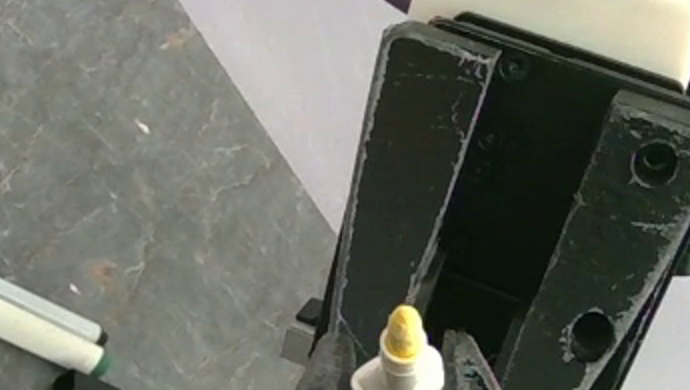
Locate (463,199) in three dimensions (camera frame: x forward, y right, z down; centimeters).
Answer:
(17.5, 2.4, 0.1)

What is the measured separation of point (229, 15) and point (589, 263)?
54.6cm

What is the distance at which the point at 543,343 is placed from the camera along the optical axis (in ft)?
0.495

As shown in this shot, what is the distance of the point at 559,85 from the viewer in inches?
6.46

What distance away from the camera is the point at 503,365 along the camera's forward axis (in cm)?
15.2

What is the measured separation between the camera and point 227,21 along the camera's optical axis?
66.3 centimetres

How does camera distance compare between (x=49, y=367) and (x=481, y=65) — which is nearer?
(x=481, y=65)

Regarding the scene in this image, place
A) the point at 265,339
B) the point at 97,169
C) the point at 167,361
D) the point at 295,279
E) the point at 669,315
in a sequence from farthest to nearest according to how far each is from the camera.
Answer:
the point at 669,315 → the point at 295,279 → the point at 265,339 → the point at 97,169 → the point at 167,361

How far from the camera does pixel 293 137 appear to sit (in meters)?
0.669

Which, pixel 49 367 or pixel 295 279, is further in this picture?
pixel 295 279

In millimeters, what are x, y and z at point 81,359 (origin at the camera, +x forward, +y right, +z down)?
(340, -102, 64)

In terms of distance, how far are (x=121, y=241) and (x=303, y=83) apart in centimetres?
27.3

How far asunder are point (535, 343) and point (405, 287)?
0.026 meters

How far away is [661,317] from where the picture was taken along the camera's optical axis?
62.5cm

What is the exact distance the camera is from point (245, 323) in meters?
0.469

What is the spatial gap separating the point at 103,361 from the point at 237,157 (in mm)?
241

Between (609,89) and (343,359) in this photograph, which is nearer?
(343,359)

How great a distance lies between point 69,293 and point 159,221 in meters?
0.091

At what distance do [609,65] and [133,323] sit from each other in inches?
11.02

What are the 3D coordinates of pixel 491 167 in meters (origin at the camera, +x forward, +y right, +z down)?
(0.172, 0.029, -0.005)

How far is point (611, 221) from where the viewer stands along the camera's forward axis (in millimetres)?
151

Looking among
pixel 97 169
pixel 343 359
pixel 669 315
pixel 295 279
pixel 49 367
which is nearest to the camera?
pixel 343 359

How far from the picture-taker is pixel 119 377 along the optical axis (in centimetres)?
36.5
